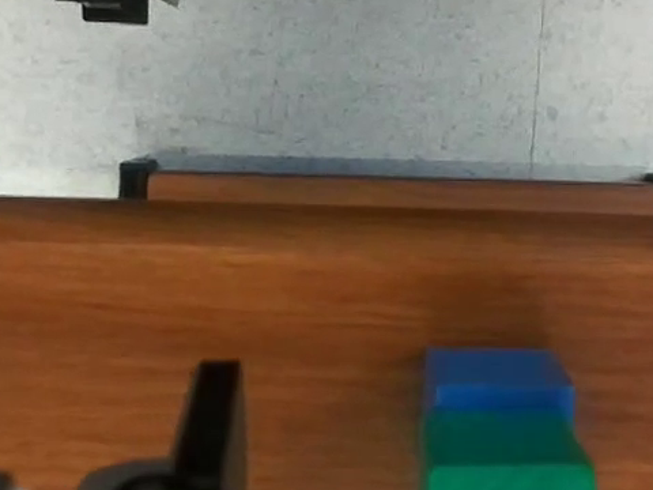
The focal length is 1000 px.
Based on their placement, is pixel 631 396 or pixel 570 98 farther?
pixel 570 98

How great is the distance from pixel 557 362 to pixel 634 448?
0.035m

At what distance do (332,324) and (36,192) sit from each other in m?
0.865

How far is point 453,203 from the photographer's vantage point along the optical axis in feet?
3.103

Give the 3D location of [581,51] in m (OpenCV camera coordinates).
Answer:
(0.248, -0.188, 0.972)

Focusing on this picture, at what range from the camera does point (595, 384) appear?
0.768 feet

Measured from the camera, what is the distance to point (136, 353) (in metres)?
0.238

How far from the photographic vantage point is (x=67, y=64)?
1.016 m

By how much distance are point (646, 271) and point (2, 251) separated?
151mm

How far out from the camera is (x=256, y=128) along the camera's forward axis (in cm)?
101.1

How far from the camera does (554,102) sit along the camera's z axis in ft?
3.216

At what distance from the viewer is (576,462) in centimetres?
17.1

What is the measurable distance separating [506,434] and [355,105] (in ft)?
2.719

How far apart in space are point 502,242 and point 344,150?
2.559 feet

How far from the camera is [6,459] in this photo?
0.244 meters

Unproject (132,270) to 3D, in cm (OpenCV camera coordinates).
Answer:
(-4.5, 0.6, 23.6)

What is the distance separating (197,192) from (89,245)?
74.4 cm

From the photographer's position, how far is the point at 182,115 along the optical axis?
1.015 m

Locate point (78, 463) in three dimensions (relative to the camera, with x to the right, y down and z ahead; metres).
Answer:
(-0.060, 0.053, 0.243)

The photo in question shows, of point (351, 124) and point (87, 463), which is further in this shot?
point (351, 124)
